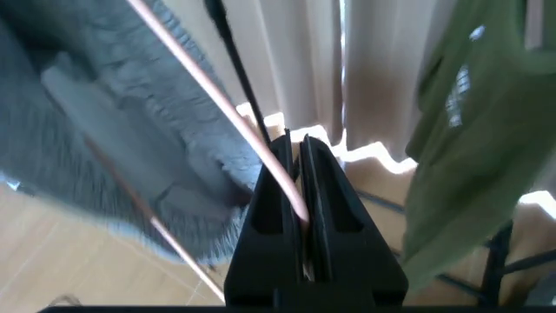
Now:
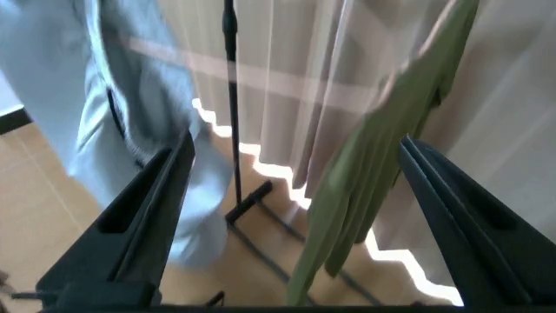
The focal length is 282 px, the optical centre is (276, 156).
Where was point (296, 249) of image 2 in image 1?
hidden
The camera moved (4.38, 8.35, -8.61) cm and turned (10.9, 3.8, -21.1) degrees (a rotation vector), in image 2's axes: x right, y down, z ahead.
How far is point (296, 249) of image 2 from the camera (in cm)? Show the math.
In image 1: hidden, so can't triangulate
Depth ≈ 108.7 cm
